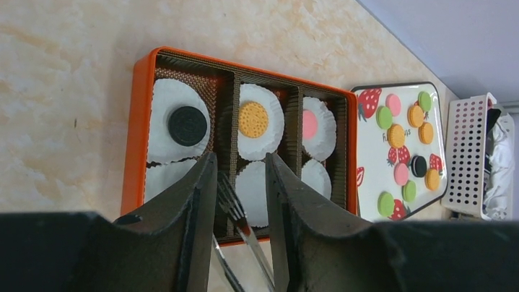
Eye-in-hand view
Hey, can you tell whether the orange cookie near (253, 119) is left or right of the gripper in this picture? Right.
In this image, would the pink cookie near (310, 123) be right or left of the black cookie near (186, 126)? Right.
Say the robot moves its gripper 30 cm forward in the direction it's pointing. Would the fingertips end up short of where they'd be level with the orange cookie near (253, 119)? No.
